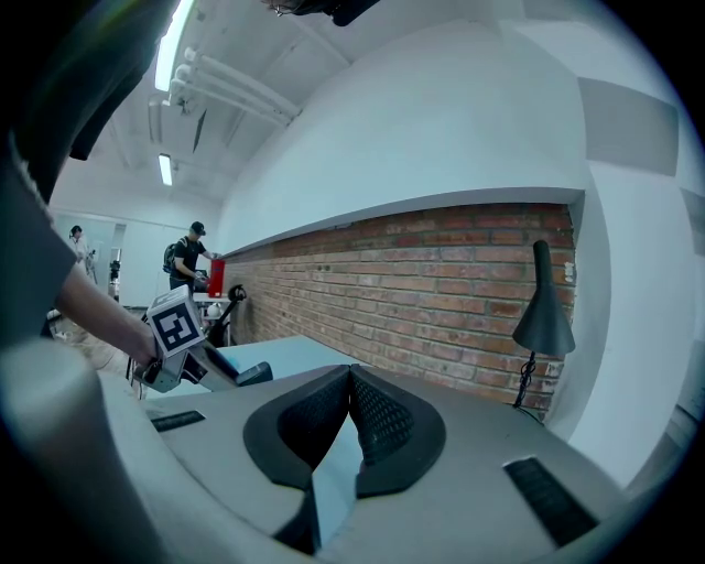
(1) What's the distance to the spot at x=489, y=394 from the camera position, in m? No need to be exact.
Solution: 0.4 metres.
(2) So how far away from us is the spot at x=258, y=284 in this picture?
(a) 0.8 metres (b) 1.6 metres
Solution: (b) 1.6 metres
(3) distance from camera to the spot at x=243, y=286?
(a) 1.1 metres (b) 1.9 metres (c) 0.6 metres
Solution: (b) 1.9 metres
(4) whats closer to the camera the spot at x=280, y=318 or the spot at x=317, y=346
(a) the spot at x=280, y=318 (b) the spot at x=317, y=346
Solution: (b) the spot at x=317, y=346
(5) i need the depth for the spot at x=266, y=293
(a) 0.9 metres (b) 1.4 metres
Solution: (b) 1.4 metres
